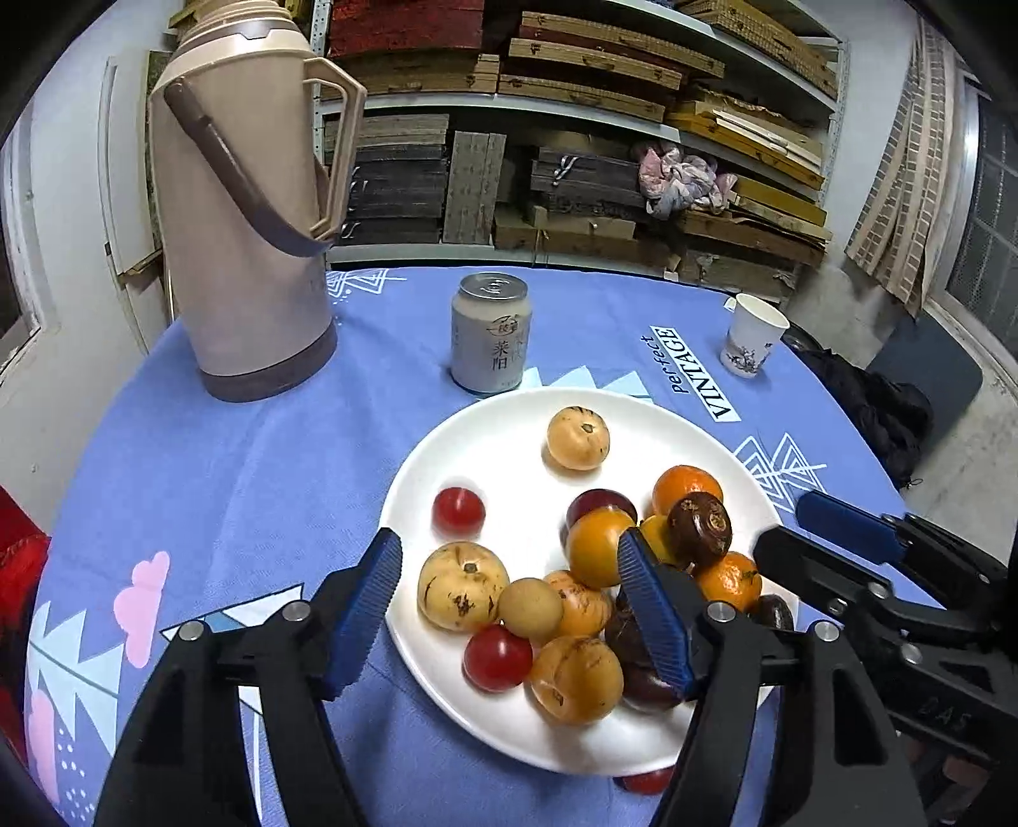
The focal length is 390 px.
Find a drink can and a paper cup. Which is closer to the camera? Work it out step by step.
Drink can: pixel (489, 334), depth ≈ 29.0 cm
Paper cup: pixel (751, 334), depth ≈ 37.0 cm
Compare the depths: 29.0 < 37.0
Closer to the camera: drink can
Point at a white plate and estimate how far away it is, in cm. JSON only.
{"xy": [438, 660], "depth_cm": 15.9}
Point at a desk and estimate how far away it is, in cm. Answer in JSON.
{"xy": [253, 458], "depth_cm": 25.5}
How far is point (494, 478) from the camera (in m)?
0.257
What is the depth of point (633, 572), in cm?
10.6
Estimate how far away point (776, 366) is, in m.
0.441
